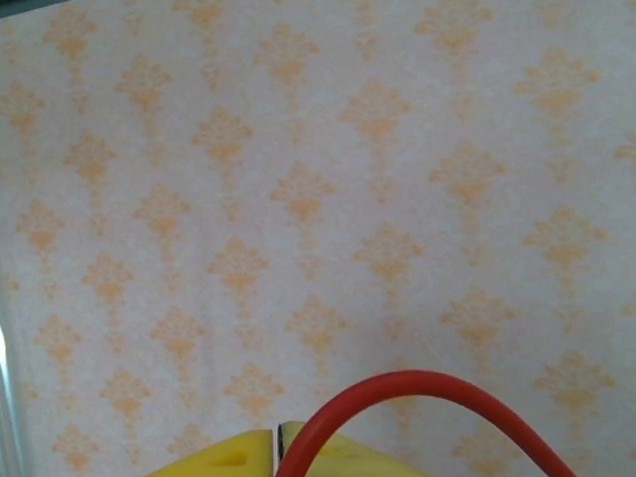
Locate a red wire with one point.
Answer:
(422, 392)

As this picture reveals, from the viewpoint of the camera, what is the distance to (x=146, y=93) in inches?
19.80

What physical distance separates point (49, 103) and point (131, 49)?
0.348ft

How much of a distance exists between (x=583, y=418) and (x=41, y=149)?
569mm

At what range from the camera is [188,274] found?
51.5 cm

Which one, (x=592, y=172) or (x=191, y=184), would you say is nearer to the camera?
(x=592, y=172)

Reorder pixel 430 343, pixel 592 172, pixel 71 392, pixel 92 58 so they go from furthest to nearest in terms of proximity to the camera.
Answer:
pixel 71 392 > pixel 92 58 > pixel 430 343 > pixel 592 172

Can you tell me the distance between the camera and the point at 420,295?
475 millimetres

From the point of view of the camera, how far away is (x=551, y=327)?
1.496 ft

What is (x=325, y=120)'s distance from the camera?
475 millimetres

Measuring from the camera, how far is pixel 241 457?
77 mm

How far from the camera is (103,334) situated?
539mm

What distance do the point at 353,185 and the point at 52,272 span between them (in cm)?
33.0

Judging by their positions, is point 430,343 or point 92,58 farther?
point 92,58

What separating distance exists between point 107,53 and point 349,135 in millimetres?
250

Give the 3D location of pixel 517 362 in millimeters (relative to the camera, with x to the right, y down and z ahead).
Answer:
(170, 107, 464)

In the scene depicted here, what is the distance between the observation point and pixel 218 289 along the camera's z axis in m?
0.511

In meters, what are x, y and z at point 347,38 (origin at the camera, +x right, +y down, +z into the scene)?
(0.024, -0.171, 0.463)
